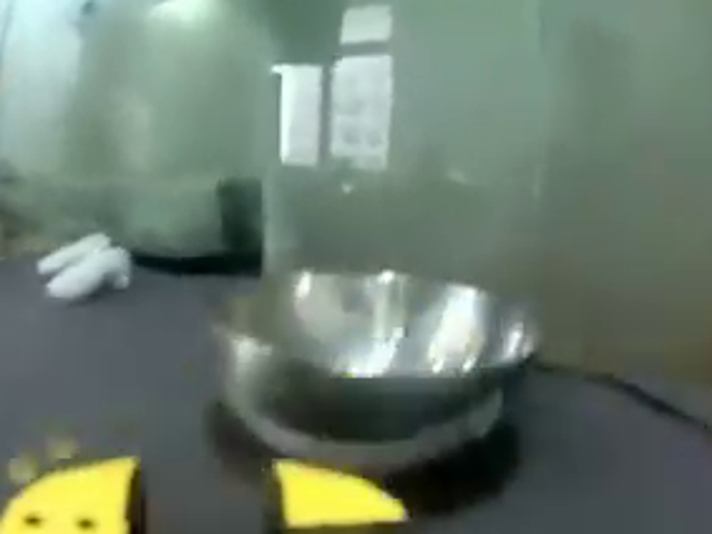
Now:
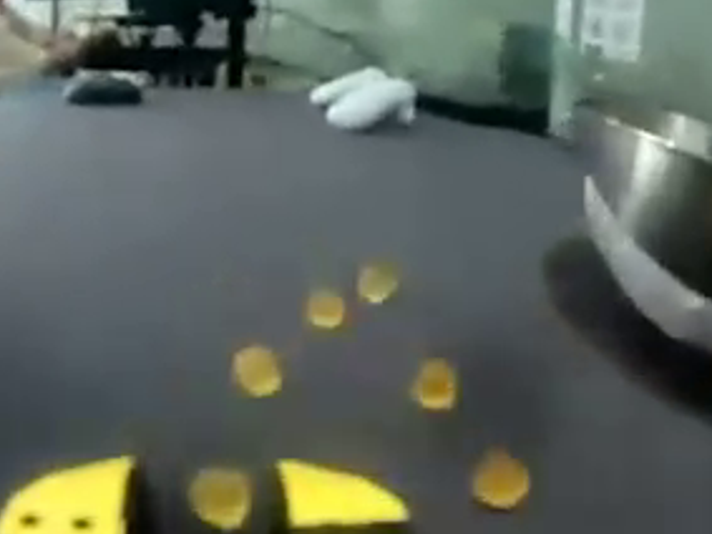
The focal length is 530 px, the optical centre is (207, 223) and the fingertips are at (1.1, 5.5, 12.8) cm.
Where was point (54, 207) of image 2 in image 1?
out of view
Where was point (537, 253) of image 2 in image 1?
[199, 404]
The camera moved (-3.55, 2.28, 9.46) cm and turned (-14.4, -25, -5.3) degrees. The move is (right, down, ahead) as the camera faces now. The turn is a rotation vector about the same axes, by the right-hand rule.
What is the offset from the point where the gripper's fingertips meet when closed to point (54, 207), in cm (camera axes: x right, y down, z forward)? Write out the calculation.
Match in image 1: out of view, so can't triangulate
Depth by eye ≈ 30.6 cm
Right of the camera ≈ -9.1 cm
Down from the camera ≈ -0.9 cm
From the fingertips = (right, down, depth) - fingertips = (-9.1, -0.9, 30.6) - (1.1, 5.5, 12.8) = (-10.2, -6.4, 17.8) cm
Would the fingertips close on that exact spot? no
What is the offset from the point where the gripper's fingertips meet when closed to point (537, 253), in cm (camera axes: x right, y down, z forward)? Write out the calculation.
Match in image 1: (199, 404)
Lens distortion: too large to triangulate
Depth by eye ≈ 26.0 cm
Right of the camera ≈ 18.8 cm
Down from the camera ≈ 1.7 cm
From the fingertips = (right, down, depth) - fingertips = (18.8, 1.7, 26.0) - (1.1, 5.5, 12.8) = (17.7, -3.8, 13.2) cm
Would the fingertips close on that exact spot? no
